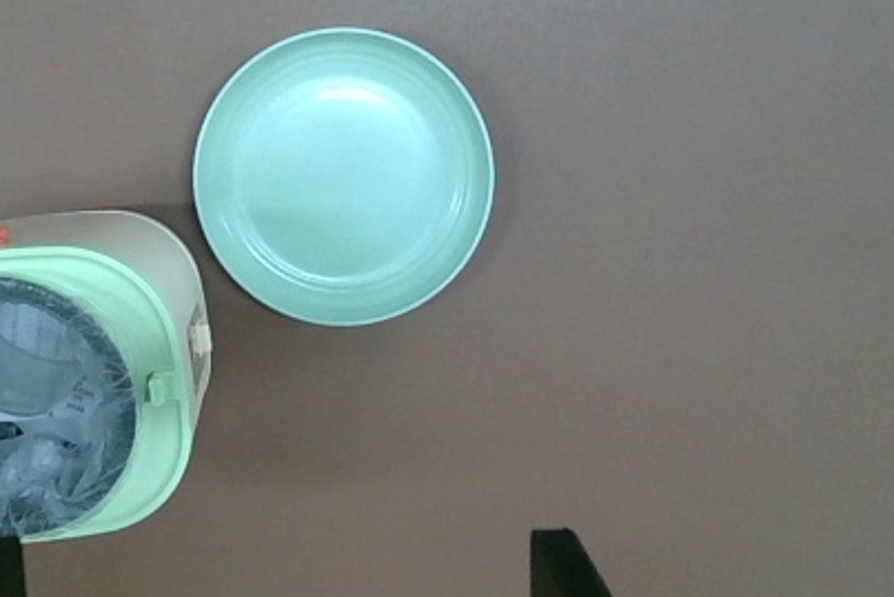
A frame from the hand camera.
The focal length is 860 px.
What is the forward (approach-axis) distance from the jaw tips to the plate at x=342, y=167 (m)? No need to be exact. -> 0.44
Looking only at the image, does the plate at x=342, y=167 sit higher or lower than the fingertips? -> higher
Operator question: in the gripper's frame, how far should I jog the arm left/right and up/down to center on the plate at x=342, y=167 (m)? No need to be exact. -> 0.01 to the right, 0.04 up
